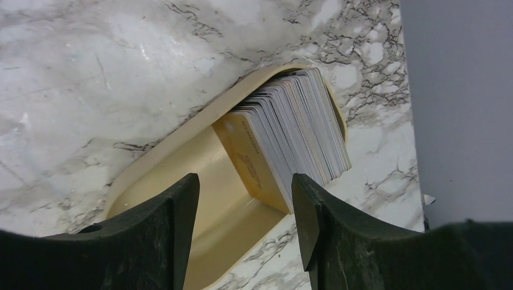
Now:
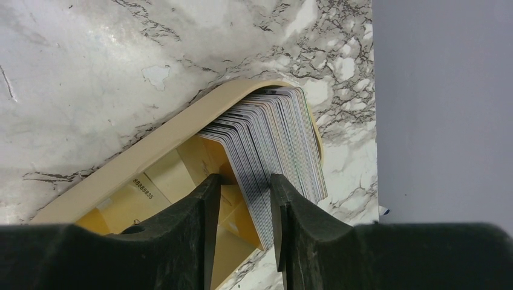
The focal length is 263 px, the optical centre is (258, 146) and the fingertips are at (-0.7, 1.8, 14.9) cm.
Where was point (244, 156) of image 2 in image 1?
[268, 126]
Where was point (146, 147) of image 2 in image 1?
[193, 124]
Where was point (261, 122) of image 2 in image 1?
[282, 98]
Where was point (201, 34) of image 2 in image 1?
[238, 30]
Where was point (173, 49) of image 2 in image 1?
[217, 44]
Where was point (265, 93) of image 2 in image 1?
[287, 75]
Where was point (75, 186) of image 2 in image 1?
[145, 155]
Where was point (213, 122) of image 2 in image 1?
[244, 101]
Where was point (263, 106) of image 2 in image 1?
[283, 84]
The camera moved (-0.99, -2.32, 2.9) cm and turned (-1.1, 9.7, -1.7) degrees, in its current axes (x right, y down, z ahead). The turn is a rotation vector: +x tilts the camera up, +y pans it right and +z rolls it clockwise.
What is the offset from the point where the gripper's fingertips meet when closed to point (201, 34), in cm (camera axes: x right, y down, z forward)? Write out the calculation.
In image 1: (238, 30)
Lens distortion: small
Without the rotation = (238, 30) rotated by (1.1, -9.7, 1.7) degrees = (196, 19)
Shift in y = 19 - 34 = -15 px
Pixels from centre = 19 - 146 = -127 px
Depth = (focal length · move down - pixels from centre · move ahead) / shift = (263 · (-2.32) - (-127) · 2.9) / (-15) = (-610.16 - (-368.3)) / (-15) = -241.86 / (-15) = 16.1 cm
Right of the camera = (x - centre x) · depth / focal length = (201 - 258) · 16.1 / 263 = -3.5 cm
Down from the camera = (y - centre y) · depth / focal length = (34 - 146) · 16.1 / 263 = -6.9 cm
Offset = (right, down, depth) - fingertips = (-3.5, -6.9, 16.1) - (-0.7, 1.8, 14.9) = (-2.8, -8.7, 1.2) cm
Between the fingers? no
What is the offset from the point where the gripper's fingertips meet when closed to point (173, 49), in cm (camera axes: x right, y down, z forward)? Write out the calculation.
In image 1: (217, 44)
Lens distortion: small
Without the rotation = (217, 44) rotated by (1.1, -9.7, 1.7) degrees = (173, 32)
Shift in y = 32 - 49 = -17 px
Pixels from centre = 32 - 146 = -114 px
Depth = (focal length · move down - pixels from centre · move ahead) / shift = (263 · (-2.32) - (-114) · 2.9) / (-17) = (-610.16 - (-330.6)) / (-17) = -279.56 / (-17) = 16.4 cm
Right of the camera = (x - centre x) · depth / focal length = (173 - 258) · 16.4 / 263 = -5.3 cm
Down from the camera = (y - centre y) · depth / focal length = (49 - 146) · 16.4 / 263 = -6.0 cm
Offset = (right, down, depth) - fingertips = (-5.3, -6.0, 16.4) - (-0.7, 1.8, 14.9) = (-4.6, -7.8, 1.5) cm
Between the fingers? no
